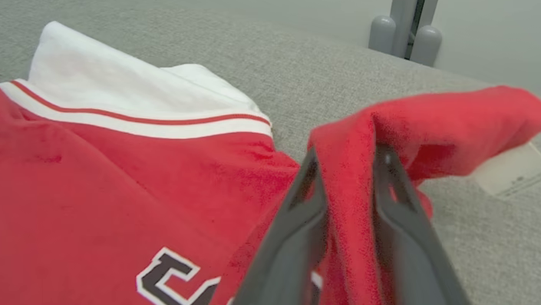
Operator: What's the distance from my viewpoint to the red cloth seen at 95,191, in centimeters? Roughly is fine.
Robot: About 19 centimeters.
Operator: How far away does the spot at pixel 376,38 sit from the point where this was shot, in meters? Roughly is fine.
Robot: About 0.55 meters.
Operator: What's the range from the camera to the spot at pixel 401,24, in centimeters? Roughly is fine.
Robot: About 53 centimeters.
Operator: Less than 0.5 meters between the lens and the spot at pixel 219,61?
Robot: Yep.
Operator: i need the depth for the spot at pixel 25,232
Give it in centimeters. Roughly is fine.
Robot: About 18 centimeters.
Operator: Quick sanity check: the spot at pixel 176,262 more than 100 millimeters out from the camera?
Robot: Yep.
